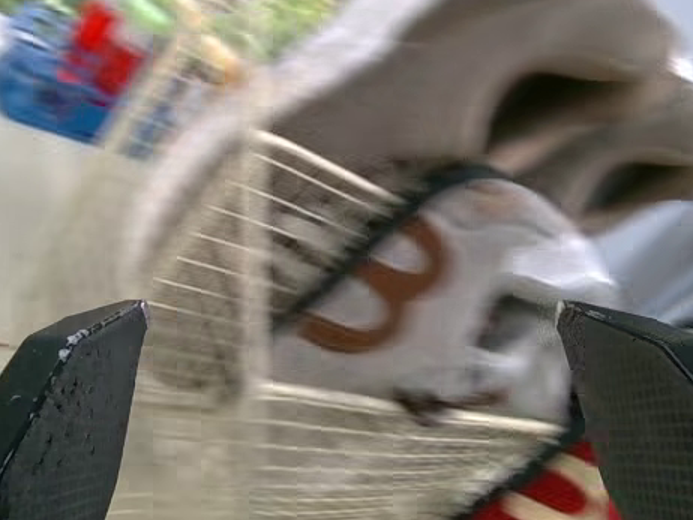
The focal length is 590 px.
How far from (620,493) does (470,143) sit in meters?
0.154

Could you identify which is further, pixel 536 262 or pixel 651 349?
pixel 536 262

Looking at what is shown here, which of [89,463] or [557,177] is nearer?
[89,463]

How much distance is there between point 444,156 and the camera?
8.71 inches

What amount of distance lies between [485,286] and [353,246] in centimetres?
5.1

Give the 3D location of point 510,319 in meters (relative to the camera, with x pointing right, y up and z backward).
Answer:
(0.057, -0.021, -0.212)

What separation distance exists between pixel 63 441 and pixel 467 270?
161 millimetres

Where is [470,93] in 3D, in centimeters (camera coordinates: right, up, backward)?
(4.3, 5.8, -21.2)

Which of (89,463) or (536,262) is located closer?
(89,463)

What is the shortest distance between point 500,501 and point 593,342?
21.1 centimetres

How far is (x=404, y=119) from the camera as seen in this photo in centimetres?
21.9

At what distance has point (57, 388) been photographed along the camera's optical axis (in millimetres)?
65

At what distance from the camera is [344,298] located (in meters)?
0.223

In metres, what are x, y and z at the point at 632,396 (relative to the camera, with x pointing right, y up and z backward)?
(0.040, -0.019, -0.085)

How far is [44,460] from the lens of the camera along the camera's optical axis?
0.061 meters

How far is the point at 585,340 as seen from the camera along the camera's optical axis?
0.327ft

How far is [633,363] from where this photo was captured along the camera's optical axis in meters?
0.084

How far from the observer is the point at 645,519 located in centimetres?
8.1

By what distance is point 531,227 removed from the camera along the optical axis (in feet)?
0.702

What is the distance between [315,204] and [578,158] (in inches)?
4.98

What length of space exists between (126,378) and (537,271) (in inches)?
5.90
